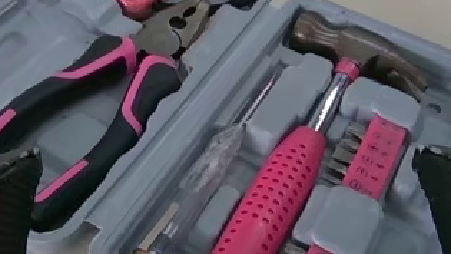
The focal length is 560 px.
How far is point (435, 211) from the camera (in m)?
0.098
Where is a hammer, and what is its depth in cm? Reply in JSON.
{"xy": [374, 53], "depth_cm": 28.5}
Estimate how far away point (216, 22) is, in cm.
29.5
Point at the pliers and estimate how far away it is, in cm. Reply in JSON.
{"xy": [148, 55], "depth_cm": 27.5}
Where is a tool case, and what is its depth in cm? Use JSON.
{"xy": [23, 29], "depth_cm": 28.7}
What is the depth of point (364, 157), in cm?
24.2
